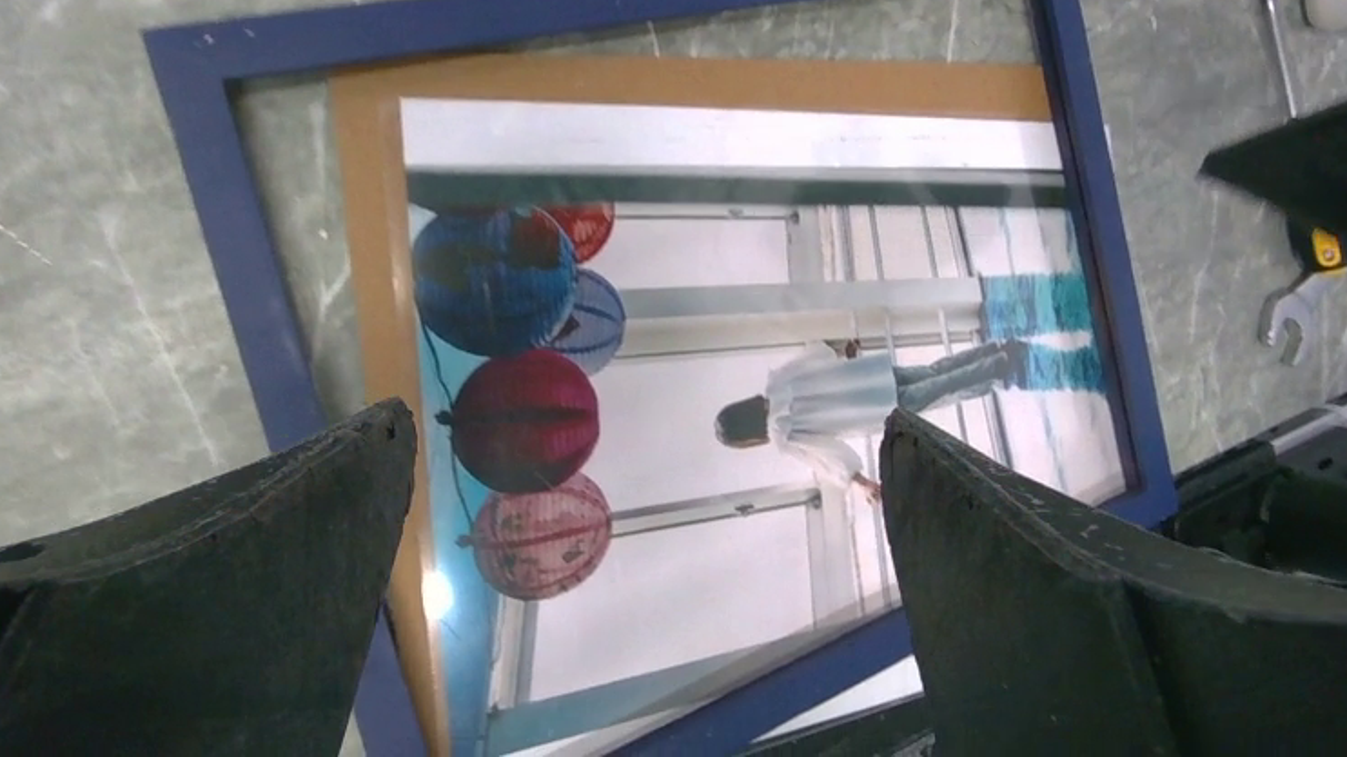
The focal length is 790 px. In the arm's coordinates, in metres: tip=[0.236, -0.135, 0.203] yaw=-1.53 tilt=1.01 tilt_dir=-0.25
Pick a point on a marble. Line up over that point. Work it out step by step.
Marble: at (78, 385)
Where the gripper would land: (478, 390)
Error right in the image ≈ -0.137 m
Error up in the image ≈ 0.002 m
Image right, in the arm's axes = (cos(yaw), sin(yaw)) = (cos(-1.53), sin(-1.53)) = (0.041, -0.999)
Image up, in the arm's axes = (-sin(yaw), cos(yaw)) = (0.999, 0.041)
Move = error right × image right + error up × image up = -0.137 × (0.041, -0.999) + 0.002 × (0.999, 0.041) = (-0.004, 0.137) m
Goal = tip + move = (0.236, -0.135) + (-0.004, 0.137) = (0.232, 0.002) m
Distance to move = √((-0.004)² + 0.137²) = 0.137 m
Already lined up (within 0.02 m)? 0.137 ≥ 0.02, so no
